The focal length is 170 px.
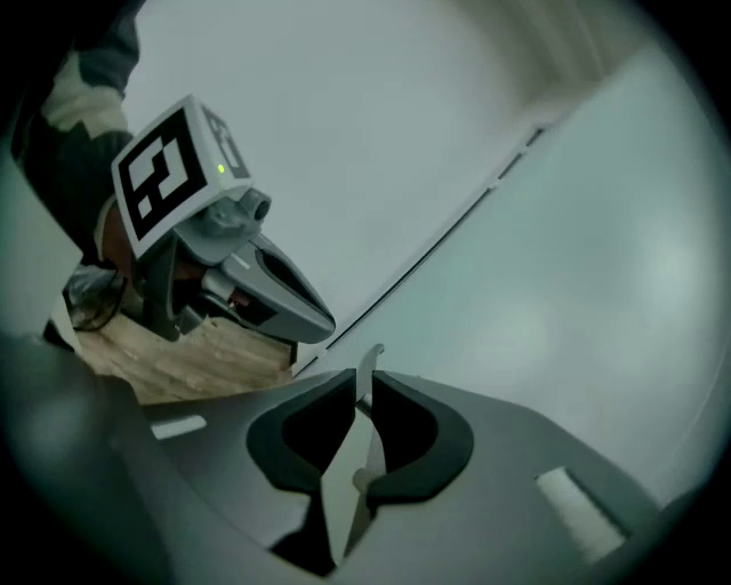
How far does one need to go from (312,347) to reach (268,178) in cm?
101.2

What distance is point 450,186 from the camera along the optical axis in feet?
2.357

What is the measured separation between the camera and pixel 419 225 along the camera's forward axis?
0.802 meters

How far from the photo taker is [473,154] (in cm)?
64.8

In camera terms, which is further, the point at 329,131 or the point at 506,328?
the point at 329,131

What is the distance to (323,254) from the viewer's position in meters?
0.876

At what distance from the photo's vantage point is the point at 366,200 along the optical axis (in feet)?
2.489

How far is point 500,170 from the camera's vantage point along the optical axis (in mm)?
627

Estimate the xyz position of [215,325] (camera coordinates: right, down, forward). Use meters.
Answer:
(-0.996, 0.235, 0.914)

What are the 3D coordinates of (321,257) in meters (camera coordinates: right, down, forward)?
(-0.236, -0.168, 0.885)

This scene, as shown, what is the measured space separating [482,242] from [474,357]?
0.452m

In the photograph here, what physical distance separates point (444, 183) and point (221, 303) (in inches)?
37.20

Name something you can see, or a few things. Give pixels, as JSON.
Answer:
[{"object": "thin handle lever", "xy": [370, 357]}]

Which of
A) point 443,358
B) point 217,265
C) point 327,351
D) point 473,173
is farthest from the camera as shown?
point 327,351

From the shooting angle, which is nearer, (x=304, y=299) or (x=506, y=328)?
(x=304, y=299)

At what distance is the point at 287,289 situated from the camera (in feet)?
0.370

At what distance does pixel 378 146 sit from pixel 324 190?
0.313 m

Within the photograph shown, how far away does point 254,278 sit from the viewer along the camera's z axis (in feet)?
0.304
